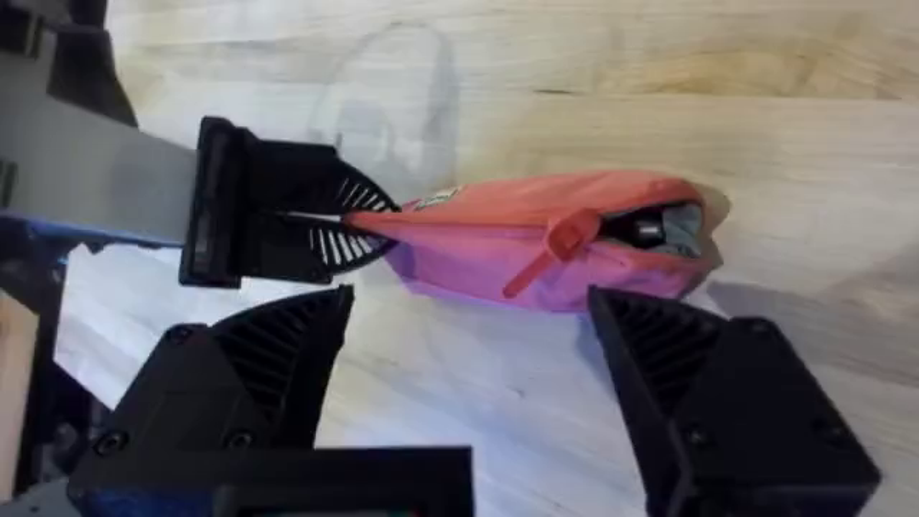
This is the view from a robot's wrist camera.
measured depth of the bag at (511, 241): 29 centimetres
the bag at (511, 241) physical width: 8 centimetres
